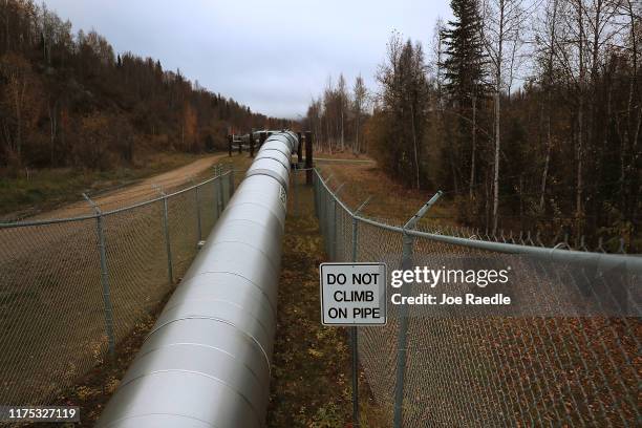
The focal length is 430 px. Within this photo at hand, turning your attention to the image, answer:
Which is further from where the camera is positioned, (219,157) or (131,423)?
(219,157)

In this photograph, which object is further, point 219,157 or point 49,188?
point 219,157

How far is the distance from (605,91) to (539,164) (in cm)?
586

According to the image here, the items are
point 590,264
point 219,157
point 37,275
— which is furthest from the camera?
point 219,157

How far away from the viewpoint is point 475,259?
4645 millimetres

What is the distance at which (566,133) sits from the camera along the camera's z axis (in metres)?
16.6

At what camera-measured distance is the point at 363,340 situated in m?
6.04

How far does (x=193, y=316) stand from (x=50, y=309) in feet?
14.3

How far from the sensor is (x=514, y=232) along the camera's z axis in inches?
656

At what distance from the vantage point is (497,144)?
14.2 meters

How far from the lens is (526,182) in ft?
67.7

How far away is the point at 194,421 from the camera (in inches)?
119

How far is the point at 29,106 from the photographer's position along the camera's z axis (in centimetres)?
3020

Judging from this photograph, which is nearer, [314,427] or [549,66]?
[314,427]

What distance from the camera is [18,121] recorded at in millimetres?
28109

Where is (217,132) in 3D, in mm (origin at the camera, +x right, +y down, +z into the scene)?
(-18257, -14365, 75125)

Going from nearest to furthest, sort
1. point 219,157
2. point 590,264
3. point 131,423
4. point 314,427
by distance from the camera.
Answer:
point 590,264, point 131,423, point 314,427, point 219,157

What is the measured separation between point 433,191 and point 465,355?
940 inches

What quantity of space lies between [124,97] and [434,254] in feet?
220

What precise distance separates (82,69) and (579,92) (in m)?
63.0

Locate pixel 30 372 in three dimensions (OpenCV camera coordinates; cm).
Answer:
(-372, 204, 545)

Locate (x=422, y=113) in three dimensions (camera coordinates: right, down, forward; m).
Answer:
(7.10, -7.02, 29.81)

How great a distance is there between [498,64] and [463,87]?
26.4ft
